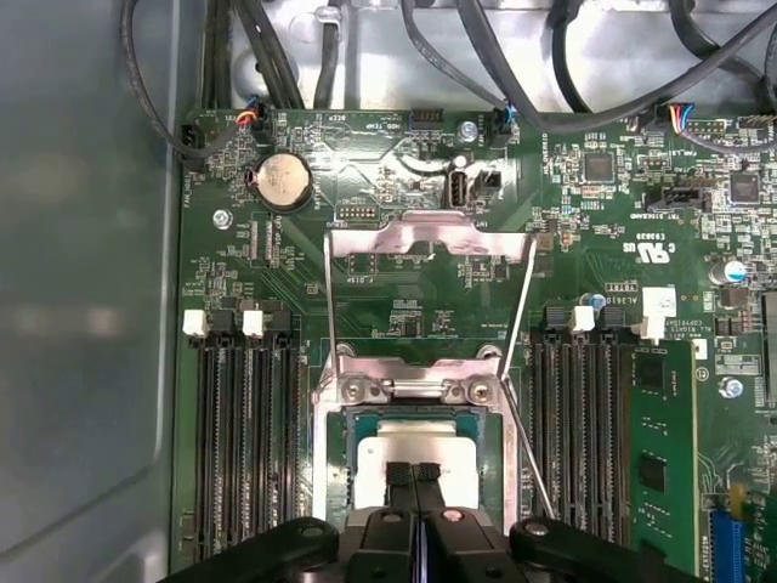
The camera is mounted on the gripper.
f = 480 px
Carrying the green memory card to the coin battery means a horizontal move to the left in the frame.
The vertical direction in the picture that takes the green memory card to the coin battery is up.
